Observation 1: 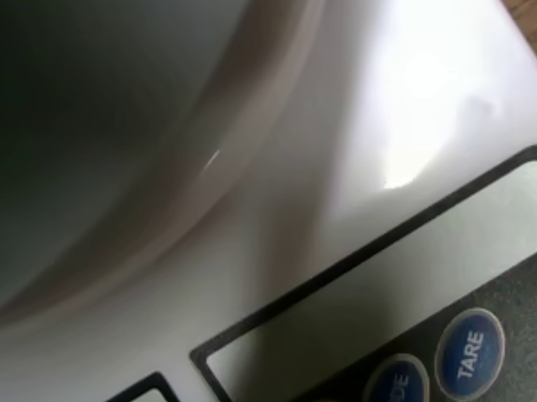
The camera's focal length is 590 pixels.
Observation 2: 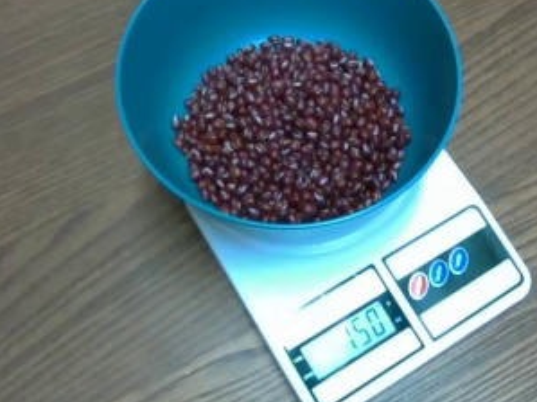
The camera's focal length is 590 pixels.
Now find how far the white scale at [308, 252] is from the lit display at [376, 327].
5.7 centimetres
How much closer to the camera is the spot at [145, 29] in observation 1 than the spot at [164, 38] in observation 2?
23.3 centimetres
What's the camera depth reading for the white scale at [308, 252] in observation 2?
32.7 centimetres
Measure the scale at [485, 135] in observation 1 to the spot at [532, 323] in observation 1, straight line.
3.1 centimetres
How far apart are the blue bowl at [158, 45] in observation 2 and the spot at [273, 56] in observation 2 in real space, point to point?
6.9 centimetres
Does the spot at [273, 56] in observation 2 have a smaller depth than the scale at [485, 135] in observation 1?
no
